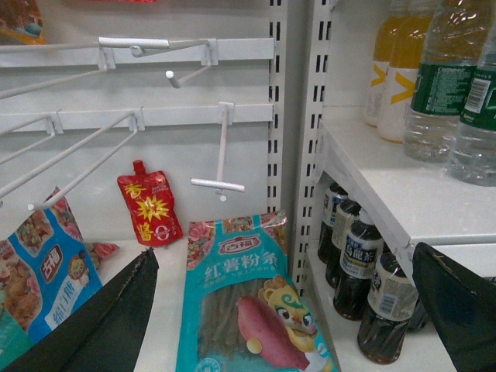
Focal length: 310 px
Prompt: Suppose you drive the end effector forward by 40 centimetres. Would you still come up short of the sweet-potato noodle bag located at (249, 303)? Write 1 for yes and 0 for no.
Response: 0

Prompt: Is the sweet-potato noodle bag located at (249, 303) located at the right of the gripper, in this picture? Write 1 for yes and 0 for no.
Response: 0

